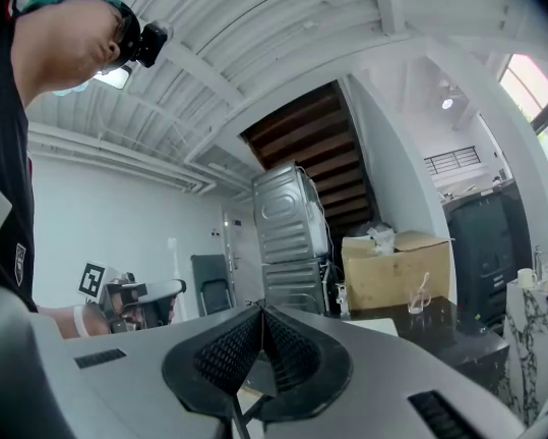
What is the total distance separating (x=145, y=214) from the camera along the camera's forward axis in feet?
5.696

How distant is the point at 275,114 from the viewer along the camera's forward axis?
67.27 inches

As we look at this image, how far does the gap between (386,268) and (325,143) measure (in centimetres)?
173.3

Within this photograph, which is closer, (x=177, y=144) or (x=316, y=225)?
(x=316, y=225)

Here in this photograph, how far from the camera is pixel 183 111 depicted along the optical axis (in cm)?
142.0

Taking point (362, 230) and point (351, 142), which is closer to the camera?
point (362, 230)

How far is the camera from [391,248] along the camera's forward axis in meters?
0.726

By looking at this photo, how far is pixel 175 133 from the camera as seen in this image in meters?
1.663

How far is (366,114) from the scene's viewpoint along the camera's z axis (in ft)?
4.279

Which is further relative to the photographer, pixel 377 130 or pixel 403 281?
pixel 377 130

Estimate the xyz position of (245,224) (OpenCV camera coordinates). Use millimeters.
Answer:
(-639, 112, 3397)

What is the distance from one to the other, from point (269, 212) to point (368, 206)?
1875mm

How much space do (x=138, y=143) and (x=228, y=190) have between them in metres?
1.831

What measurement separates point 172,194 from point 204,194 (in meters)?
0.656

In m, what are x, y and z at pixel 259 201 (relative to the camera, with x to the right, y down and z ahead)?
(-0.132, -0.171, 1.417)

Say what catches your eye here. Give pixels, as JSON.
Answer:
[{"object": "counter", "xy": [441, 327]}]

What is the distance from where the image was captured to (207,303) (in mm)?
1878

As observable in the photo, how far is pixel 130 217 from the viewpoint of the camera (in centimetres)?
155.2
